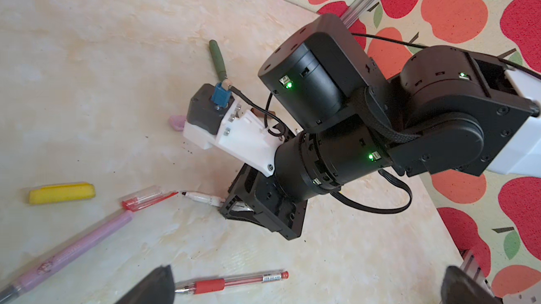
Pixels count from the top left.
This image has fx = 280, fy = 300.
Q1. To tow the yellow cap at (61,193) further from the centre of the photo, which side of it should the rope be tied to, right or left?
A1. left

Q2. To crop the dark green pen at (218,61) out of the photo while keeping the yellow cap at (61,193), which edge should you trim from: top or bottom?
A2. top

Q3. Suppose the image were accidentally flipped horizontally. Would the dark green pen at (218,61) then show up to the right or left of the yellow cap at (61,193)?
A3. left

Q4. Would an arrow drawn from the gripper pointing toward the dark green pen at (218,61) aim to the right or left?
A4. left

